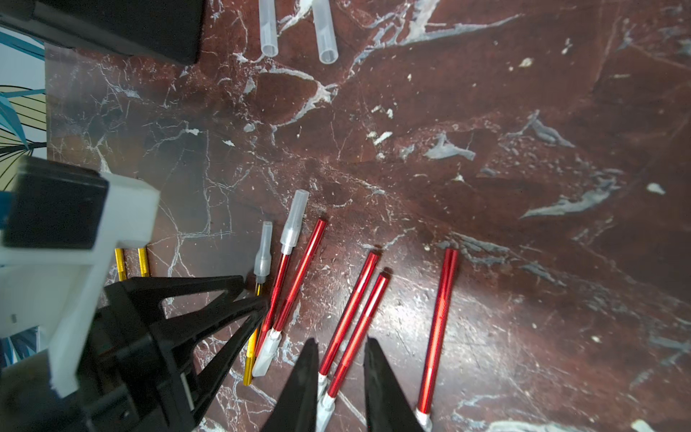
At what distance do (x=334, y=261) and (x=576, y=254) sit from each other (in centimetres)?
13.3

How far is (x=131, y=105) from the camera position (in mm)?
292

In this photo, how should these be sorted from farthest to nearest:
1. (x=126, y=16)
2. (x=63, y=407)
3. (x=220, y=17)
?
(x=220, y=17) > (x=126, y=16) > (x=63, y=407)

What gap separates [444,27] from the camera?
0.136m

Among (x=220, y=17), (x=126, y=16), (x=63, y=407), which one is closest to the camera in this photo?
(x=63, y=407)

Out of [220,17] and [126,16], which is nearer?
[126,16]

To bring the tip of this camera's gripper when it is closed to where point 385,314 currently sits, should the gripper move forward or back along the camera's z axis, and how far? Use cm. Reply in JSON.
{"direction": "forward", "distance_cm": 6.6}

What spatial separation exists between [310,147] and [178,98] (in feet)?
0.562

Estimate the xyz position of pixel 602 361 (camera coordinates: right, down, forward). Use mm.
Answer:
(125, 66, 114)

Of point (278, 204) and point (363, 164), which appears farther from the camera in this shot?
point (278, 204)

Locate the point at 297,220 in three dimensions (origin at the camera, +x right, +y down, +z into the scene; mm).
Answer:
(-31, 6, 181)

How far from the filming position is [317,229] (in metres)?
0.173

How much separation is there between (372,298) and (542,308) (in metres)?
0.089

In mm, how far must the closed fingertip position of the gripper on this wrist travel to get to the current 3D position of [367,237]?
79

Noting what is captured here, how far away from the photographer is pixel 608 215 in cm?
11.1

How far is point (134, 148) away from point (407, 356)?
0.358m

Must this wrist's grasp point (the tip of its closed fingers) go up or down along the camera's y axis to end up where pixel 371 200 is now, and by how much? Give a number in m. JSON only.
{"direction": "up", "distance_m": 0.058}

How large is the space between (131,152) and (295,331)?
0.288m

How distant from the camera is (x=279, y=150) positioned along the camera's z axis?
0.637 ft

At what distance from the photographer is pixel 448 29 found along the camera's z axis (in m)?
0.135

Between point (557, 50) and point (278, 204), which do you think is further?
point (278, 204)

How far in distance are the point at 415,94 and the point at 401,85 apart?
0.011m

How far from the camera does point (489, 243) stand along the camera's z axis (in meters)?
0.132

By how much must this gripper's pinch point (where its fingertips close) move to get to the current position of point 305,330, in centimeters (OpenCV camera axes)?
(-2.7, 3.6, 9.7)

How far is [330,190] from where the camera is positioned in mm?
175

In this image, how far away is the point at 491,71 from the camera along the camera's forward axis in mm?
128

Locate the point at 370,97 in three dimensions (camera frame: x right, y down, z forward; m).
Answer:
(0.020, -0.070, 0.158)
